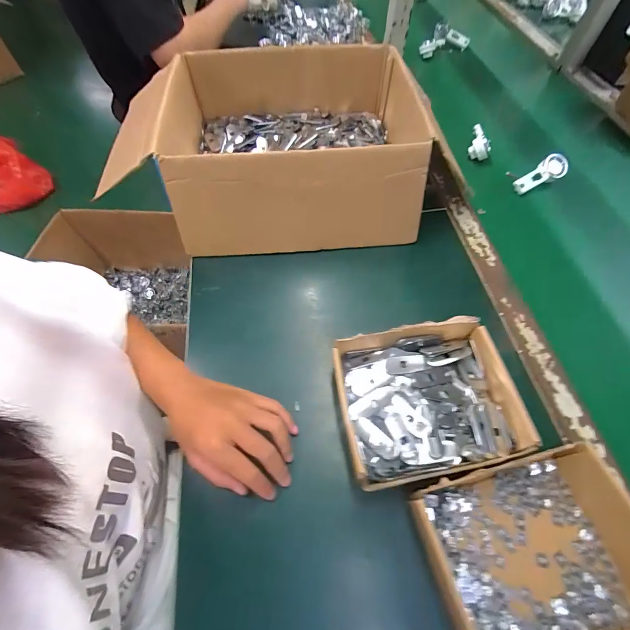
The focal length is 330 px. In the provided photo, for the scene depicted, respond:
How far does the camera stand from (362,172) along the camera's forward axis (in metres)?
0.411

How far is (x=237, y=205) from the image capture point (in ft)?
1.366

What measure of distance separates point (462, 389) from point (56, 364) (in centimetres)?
37.4

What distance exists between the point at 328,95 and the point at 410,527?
0.600m

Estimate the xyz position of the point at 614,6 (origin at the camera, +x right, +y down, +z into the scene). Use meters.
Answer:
(0.611, -0.631, 0.667)

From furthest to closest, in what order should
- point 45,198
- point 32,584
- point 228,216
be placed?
point 45,198 > point 228,216 > point 32,584

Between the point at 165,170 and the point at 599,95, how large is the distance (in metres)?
0.898

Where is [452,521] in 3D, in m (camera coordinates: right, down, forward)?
(0.128, 0.191, 0.303)

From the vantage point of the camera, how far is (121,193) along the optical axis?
4.951 ft

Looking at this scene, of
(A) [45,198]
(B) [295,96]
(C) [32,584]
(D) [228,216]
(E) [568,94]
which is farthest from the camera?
(A) [45,198]

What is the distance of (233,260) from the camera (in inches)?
18.62

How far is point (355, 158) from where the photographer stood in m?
0.396

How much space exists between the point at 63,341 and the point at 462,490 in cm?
38.1

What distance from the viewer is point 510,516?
30.6 cm

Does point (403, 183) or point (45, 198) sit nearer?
point (403, 183)

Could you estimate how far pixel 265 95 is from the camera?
22.04 inches

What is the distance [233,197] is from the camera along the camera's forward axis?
0.413 meters

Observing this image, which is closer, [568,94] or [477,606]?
[477,606]

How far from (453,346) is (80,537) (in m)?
0.365

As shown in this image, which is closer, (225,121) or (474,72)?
(225,121)

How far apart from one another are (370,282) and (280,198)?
0.163 metres

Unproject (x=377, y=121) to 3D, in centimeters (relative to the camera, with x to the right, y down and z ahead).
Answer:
(11.4, -35.5, 60.0)

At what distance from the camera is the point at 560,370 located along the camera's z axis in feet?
1.260
